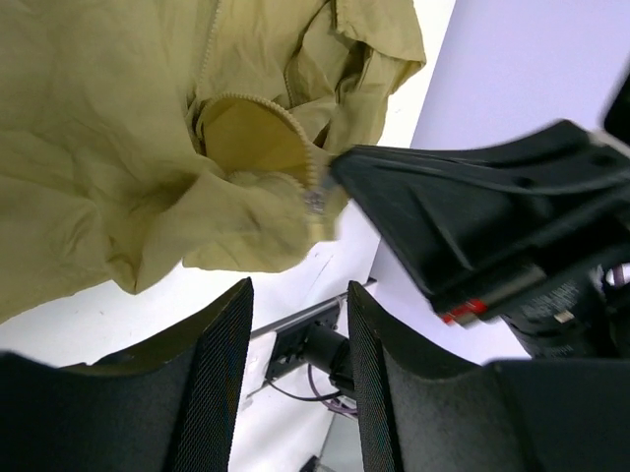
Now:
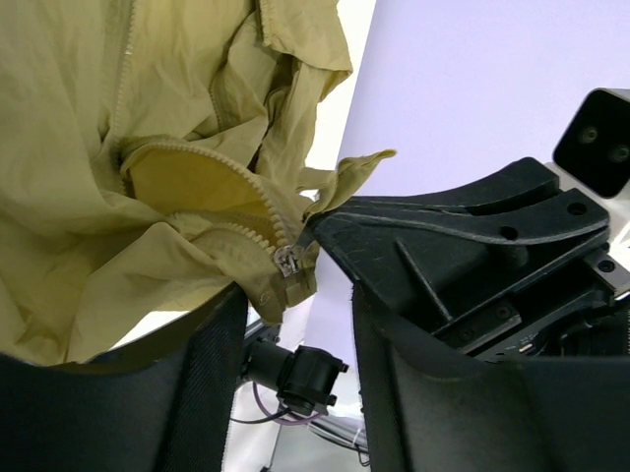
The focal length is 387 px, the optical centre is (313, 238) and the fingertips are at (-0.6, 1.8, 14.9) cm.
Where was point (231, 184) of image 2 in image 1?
[284, 146]
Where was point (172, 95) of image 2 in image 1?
[249, 73]
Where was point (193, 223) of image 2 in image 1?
[245, 179]
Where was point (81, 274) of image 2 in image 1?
[154, 215]
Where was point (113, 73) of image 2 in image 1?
[200, 49]
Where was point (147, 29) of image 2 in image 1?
[232, 12]
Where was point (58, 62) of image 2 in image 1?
[159, 32]
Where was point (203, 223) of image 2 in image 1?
[253, 178]
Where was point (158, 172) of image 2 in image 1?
[226, 132]
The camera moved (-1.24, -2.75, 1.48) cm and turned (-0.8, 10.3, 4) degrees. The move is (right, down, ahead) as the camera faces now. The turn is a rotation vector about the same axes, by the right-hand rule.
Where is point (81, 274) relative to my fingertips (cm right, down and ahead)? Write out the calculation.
Match in image 1: (154, 215)
Lens distortion: small
Corrected for the turn = (154, 215) rotated by (0.8, -10.3, -4) degrees = (63, 222)
Parallax in y = 222 − 274 = -52 px
Pixels from centre = 222 − 238 = -16 px
Depth = (focal length × move down − pixels from centre × move ahead) ÷ parallax = (387 × (-2.75) − (-16) × 1.48) ÷ (-52) = (-1064.25 − (-23.68)) ÷ (-52) = -1040.57 ÷ (-52) = 20.0 cm
Right of the camera ≈ -12.2 cm
Down from the camera ≈ 1.9 cm
Offset = (right, down, depth) − fingertips = (-12.2, 1.9, 20.0) − (-0.6, 1.8, 14.9) = (-11.6, 0.1, 5.1) cm
Between the fingers? no
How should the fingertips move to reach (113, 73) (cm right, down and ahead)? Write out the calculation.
Match in image 1: (200, 49)
Lens distortion: small
Corrected for the turn = (200, 49) rotated by (0.8, -10.3, -4) degrees = (104, 39)
Parallax in y = 39 − 73 = -34 px
Pixels from centre = 39 − 238 = -199 px
Depth = (focal length × move down − pixels from centre × move ahead) ÷ parallax = (387 × (-2.75) − (-199) × 1.48) ÷ (-34) = (-1064.25 − (-294.52)) ÷ (-34) = -769.73 ÷ (-34) = 22.6 cm
Right of the camera ≈ -11.9 cm
Down from the camera ≈ -9.8 cm
Offset = (right, down, depth) − fingertips = (-11.9, -9.8, 22.6) − (-0.6, 1.8, 14.9) = (-11.3, -11.6, 7.7) cm
Between the fingers? no
